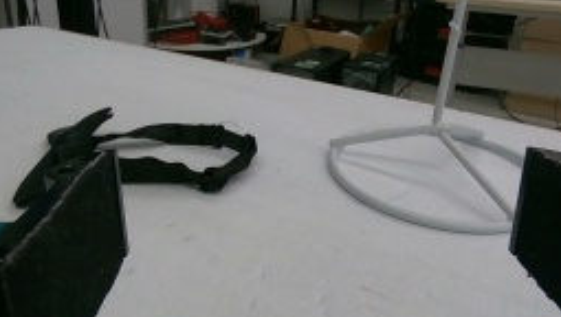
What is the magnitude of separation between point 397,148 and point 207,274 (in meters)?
0.183

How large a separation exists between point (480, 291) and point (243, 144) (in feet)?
0.523

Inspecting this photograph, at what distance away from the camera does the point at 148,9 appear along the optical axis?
290.8 centimetres

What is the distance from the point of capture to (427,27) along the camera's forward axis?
2.737 metres

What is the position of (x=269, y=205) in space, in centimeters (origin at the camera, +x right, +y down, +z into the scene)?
(-0.6, 2.5, 25.9)

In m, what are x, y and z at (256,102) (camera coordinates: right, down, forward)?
(-0.021, -0.049, 0.414)

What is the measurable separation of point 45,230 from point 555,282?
87 millimetres

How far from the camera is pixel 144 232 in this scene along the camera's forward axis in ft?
0.753

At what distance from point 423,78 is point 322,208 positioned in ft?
9.271

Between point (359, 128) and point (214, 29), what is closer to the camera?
point (359, 128)

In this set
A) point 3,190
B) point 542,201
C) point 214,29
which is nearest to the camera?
point 542,201

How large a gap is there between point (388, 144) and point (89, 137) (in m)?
0.203

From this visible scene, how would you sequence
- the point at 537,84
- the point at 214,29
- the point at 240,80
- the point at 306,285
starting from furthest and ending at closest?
the point at 214,29
the point at 537,84
the point at 240,80
the point at 306,285

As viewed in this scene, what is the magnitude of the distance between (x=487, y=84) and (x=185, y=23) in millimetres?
1961

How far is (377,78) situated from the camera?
5.846ft

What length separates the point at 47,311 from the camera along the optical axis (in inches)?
2.56

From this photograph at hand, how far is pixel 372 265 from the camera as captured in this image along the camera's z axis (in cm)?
21.8

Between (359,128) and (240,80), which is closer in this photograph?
(359,128)

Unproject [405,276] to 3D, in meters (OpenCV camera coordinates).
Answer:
(0.055, 0.052, 0.212)

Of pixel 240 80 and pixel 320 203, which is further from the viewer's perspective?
pixel 240 80

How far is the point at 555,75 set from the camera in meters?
1.705

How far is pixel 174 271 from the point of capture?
0.674 ft

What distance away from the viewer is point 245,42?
3068 millimetres
